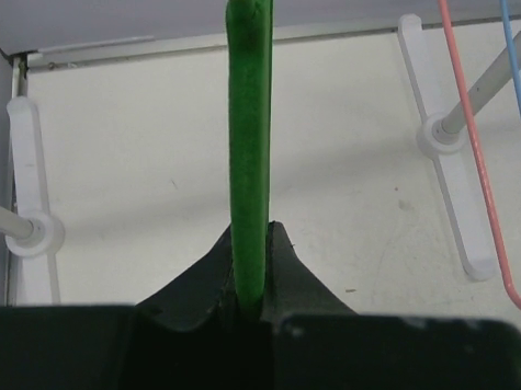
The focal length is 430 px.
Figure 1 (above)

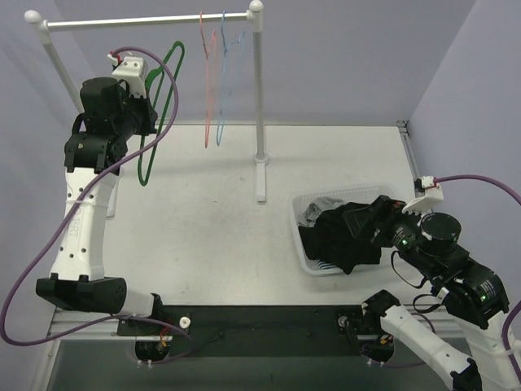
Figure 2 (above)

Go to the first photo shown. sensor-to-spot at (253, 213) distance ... 83 mm
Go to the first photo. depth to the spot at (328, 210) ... 547 mm
